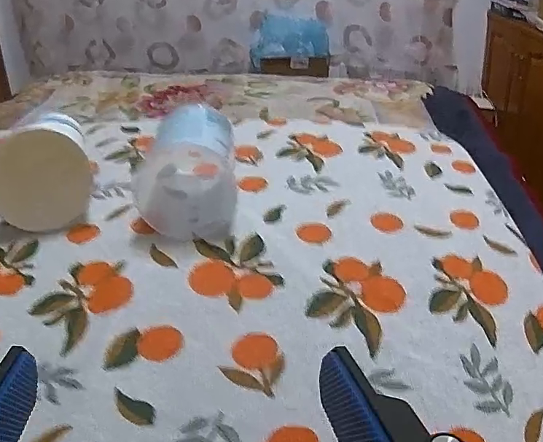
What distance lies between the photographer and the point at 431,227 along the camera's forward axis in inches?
10.83

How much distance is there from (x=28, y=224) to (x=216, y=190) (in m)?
0.12

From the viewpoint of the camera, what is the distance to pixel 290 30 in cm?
194.5

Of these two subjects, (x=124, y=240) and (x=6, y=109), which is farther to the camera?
(x=6, y=109)

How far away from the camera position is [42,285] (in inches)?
8.74

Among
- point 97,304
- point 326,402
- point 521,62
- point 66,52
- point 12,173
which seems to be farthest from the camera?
point 66,52

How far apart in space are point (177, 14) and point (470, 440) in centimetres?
218.4

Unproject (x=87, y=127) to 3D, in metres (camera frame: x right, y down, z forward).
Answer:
(-0.176, -0.093, 0.404)

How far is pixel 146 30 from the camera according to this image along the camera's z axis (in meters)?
2.02

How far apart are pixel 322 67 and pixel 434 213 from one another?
69.21 inches

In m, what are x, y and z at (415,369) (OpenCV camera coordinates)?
(0.066, 0.064, 0.186)

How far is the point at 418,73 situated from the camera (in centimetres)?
203.9

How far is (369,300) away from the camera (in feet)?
0.72

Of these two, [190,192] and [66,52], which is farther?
[66,52]

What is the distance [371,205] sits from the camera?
11.56 inches

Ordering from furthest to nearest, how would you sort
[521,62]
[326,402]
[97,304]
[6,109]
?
1. [521,62]
2. [6,109]
3. [97,304]
4. [326,402]

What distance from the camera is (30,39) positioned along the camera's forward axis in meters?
2.01

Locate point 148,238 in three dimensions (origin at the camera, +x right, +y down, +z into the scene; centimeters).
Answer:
(-7.3, 1.0, 26.0)

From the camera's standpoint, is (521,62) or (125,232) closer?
(125,232)

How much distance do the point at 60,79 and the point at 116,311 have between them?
1.42m

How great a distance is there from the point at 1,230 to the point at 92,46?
2.13 meters

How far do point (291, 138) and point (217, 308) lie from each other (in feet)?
0.67

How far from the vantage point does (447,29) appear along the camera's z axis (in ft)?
6.26
